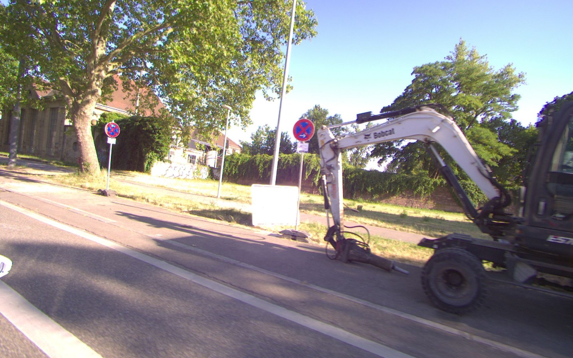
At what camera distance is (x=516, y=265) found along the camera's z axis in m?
3.88

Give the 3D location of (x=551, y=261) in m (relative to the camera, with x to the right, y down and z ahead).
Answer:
(3.64, 0.99, 4.07)

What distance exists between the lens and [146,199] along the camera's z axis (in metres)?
11.8

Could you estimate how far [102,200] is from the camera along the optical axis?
1086 centimetres

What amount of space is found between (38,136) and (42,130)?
0.95 metres

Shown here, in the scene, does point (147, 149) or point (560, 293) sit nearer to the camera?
point (560, 293)

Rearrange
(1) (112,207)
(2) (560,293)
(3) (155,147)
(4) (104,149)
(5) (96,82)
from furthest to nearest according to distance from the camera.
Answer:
(4) (104,149) → (3) (155,147) → (5) (96,82) → (1) (112,207) → (2) (560,293)

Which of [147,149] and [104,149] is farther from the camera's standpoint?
[104,149]

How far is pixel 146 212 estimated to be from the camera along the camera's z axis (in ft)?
31.0

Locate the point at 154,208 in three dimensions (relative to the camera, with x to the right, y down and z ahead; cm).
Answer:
(-473, 73, 1041)

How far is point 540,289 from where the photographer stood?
543cm

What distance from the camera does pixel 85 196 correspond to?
37.4 feet

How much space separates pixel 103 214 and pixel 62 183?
8.82 meters

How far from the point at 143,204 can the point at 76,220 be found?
11.1ft

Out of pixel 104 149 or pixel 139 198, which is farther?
pixel 104 149

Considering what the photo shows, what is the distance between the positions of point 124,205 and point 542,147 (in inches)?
446

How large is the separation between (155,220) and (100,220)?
4.31ft

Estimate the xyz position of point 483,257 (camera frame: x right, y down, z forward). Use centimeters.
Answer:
(300, 104, 451)

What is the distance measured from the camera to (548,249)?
3714 mm

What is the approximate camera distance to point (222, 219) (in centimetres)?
939

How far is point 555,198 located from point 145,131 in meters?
29.9

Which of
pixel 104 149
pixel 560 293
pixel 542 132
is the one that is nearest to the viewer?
pixel 542 132

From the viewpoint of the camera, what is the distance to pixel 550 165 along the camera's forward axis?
3.68m
